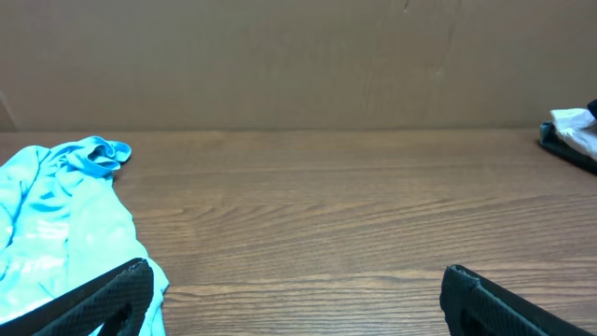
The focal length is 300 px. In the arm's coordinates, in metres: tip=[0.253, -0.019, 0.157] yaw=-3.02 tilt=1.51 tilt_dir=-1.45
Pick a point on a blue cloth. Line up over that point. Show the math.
Blue cloth: pixel (67, 227)
Spot straight below the gripper: below the image
Error right in the image ≈ -0.250 m
Error up in the image ≈ 0.193 m
Image right, in the arm's axes = (cos(yaw), sin(yaw)) = (cos(-3.02), sin(-3.02)) = (-0.993, -0.121)
Image up, in the arm's axes = (-sin(yaw), cos(yaw)) = (0.121, -0.993)
Move = error right * image right + error up * image up = -0.250 * (-0.993, -0.121) + 0.193 * (0.121, -0.993) = (0.272, -0.161) m
Goal = tip + move = (0.253, -0.019) + (0.272, -0.161) = (0.525, -0.180) m
Distance to move = sqrt(0.272^2 + (-0.161)^2) = 0.316 m
Lined up to begin with (within 0.02 m)? 0.316 >= 0.02, so no
